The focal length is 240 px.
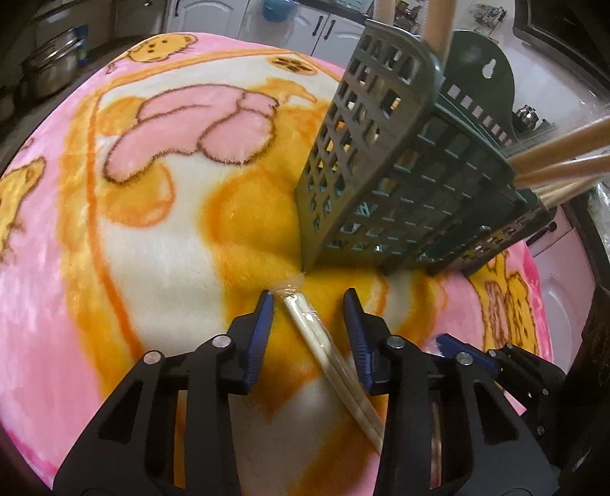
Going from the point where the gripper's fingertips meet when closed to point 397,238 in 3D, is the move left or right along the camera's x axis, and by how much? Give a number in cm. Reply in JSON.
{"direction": "right", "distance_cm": 5.0}

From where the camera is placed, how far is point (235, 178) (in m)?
0.149

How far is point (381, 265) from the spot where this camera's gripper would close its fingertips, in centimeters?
5.8

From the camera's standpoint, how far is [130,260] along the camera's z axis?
0.325 feet

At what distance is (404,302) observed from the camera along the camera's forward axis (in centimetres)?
14.5

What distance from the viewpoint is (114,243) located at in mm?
99

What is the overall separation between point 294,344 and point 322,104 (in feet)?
0.872

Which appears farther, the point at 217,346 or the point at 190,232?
the point at 190,232

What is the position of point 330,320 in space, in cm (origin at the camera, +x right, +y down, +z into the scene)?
(1.4, 4.2, 12.2)

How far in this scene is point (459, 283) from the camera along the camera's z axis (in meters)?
0.177

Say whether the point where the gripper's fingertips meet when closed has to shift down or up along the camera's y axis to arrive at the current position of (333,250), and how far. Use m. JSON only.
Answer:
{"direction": "up", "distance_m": 0.031}

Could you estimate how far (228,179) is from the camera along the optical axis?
147mm

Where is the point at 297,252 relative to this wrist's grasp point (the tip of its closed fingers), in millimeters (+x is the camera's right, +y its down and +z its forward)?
(-4, -29, 6)

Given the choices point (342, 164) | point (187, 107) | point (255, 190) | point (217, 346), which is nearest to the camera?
point (217, 346)

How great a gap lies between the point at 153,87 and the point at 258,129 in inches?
5.84

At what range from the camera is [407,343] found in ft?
0.240

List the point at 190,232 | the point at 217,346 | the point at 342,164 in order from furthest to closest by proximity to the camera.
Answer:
1. the point at 190,232
2. the point at 342,164
3. the point at 217,346

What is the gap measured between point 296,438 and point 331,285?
0.087m

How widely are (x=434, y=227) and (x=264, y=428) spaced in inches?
5.16

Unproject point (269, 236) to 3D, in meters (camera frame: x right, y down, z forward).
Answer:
(-0.021, -0.004, 0.136)

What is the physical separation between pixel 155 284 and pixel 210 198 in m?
0.062

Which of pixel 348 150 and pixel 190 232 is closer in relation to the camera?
pixel 348 150

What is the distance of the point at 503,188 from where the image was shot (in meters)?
0.081

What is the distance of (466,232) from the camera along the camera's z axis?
0.126m

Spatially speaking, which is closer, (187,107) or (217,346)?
(217,346)

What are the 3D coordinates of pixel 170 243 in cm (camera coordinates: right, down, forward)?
(-7.2, 0.0, 11.2)
